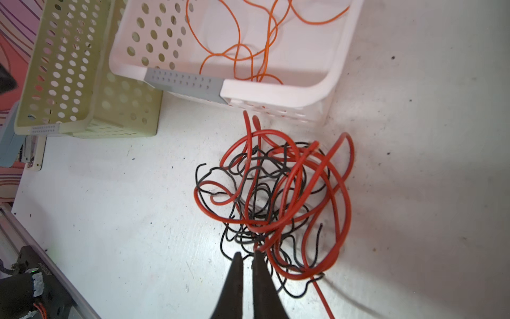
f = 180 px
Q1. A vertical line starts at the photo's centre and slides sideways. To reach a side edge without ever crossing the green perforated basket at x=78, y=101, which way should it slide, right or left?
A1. Right.

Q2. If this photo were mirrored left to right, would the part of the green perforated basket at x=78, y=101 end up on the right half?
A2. Yes.

